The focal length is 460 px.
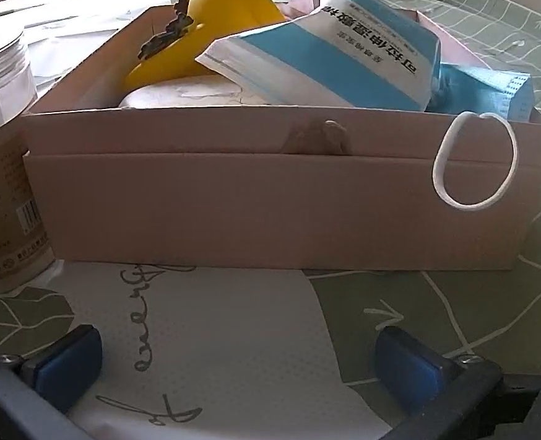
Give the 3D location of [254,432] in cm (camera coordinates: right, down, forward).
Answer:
(-0.4, 6.3, 12.7)

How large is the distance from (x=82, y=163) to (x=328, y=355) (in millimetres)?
108

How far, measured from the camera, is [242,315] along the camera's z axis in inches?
6.35

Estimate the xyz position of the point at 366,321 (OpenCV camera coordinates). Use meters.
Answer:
(0.034, 0.036, 0.160)

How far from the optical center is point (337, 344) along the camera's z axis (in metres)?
0.153

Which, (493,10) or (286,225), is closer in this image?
(286,225)

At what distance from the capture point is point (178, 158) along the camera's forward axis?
151mm

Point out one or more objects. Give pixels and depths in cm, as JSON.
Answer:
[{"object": "box", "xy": [285, 202], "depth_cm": 16.1}]

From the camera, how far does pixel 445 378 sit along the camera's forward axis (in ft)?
0.281

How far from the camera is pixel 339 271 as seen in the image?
17.8cm

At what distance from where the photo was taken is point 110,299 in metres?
0.164

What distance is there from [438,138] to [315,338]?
0.079 m

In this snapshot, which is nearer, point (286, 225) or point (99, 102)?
point (286, 225)

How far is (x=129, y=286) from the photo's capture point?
0.169m

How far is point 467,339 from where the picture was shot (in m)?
0.151

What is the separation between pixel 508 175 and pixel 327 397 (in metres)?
0.098

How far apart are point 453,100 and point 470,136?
0.146ft
